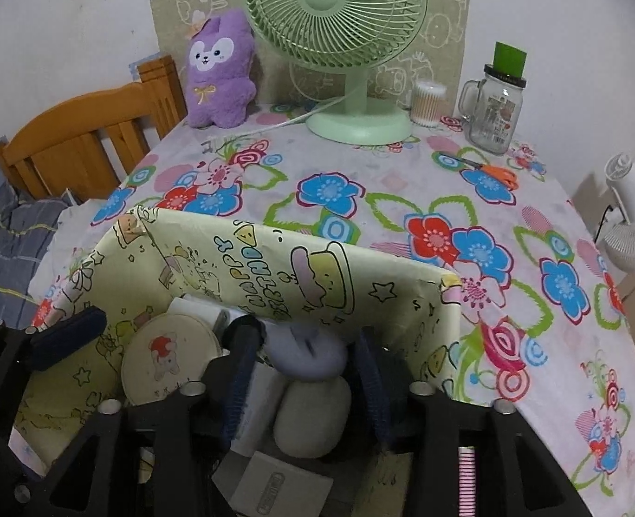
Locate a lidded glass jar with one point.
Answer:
(496,106)

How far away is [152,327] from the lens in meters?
0.165

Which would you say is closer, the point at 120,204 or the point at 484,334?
the point at 484,334

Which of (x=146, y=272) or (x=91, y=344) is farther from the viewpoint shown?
(x=146, y=272)

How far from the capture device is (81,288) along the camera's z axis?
0.121 metres

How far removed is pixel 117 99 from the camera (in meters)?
0.447

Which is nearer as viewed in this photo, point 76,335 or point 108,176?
point 76,335

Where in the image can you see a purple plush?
(217, 68)

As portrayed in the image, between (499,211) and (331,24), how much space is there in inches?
11.26

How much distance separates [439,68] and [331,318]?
0.511 m

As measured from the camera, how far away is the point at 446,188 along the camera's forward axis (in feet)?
1.035

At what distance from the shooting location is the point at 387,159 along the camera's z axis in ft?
1.165

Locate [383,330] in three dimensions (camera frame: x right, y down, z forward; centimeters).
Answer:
(3.8, 4.0, 15.5)

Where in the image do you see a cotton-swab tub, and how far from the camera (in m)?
[427, 103], 0.404 m

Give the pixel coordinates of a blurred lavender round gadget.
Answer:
(308, 353)

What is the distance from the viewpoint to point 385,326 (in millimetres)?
152

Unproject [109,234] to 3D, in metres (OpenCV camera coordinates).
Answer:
(-0.125, -0.015, 0.139)

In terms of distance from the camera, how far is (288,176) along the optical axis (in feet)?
1.090

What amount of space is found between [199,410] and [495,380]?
0.204 m

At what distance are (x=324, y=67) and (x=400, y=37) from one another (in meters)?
0.104

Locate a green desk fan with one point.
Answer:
(335, 4)

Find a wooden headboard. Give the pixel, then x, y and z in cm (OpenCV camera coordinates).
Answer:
(85, 148), at (-62.7, -30.5, 54.2)

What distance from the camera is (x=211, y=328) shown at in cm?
17.5
